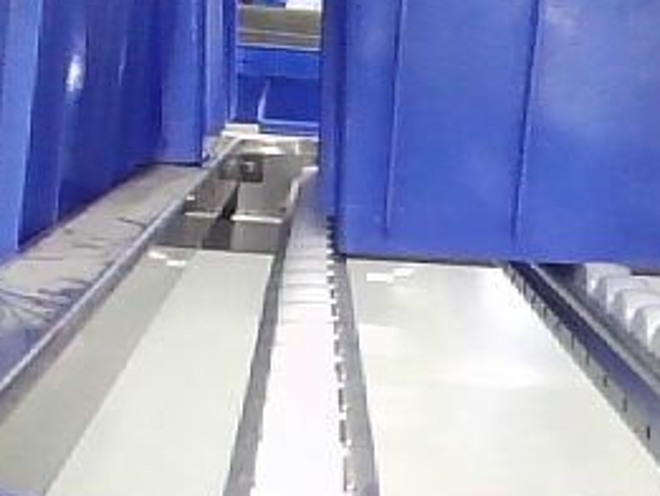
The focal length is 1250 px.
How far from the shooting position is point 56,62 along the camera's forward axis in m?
0.505

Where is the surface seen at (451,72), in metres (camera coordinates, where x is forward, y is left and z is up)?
(0.650, -0.062, 0.089)

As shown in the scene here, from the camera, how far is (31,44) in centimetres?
45.1

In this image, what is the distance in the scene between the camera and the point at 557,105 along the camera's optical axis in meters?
0.652

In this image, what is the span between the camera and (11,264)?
16.33 inches

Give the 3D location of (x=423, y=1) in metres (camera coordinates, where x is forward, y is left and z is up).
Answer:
(0.642, -0.047, 0.123)

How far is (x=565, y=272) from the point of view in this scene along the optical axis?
67.2 cm

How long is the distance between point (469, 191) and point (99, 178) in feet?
0.672

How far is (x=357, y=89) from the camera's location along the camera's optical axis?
2.166 ft

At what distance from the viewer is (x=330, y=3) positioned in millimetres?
681

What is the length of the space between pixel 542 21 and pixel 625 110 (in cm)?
6.3

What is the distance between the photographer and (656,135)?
65.5 centimetres

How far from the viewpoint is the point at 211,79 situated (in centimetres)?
102.4

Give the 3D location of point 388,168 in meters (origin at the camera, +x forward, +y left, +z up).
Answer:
(0.666, -0.031, 0.041)
